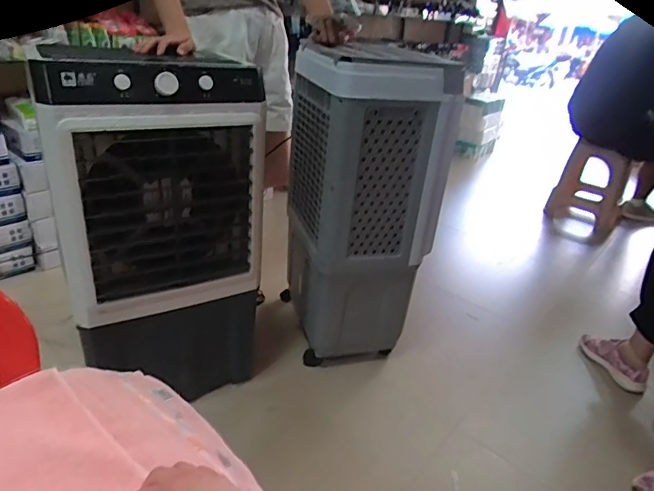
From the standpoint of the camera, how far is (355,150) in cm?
109.7

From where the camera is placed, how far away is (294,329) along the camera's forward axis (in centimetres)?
161.2

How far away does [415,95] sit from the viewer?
113.1cm

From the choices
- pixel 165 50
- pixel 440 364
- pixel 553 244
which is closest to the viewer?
pixel 165 50

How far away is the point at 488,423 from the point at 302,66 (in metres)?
1.07

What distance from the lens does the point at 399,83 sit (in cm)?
112.0

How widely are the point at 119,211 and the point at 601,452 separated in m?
1.28

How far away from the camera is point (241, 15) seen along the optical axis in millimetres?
1260

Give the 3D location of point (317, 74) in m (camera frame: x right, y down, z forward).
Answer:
(-0.023, -0.418, 1.155)

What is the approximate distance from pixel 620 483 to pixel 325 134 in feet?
3.61

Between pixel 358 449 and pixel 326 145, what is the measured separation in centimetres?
81.6

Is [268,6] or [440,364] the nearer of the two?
[268,6]

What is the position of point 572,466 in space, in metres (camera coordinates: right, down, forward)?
(0.598, 0.540, 1.152)

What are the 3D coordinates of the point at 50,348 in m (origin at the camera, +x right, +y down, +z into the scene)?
(-0.806, 0.300, 1.378)

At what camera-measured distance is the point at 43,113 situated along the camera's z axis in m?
0.79

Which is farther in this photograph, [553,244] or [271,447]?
[553,244]

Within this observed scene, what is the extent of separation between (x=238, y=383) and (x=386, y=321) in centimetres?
45.3

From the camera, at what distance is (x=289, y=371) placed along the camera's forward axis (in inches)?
54.37

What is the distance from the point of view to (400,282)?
132.6cm

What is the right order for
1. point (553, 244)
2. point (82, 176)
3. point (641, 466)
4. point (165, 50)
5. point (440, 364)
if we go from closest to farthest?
point (82, 176), point (165, 50), point (641, 466), point (440, 364), point (553, 244)

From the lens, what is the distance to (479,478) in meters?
1.19

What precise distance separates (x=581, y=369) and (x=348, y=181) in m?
1.01

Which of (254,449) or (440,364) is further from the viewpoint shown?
(440,364)
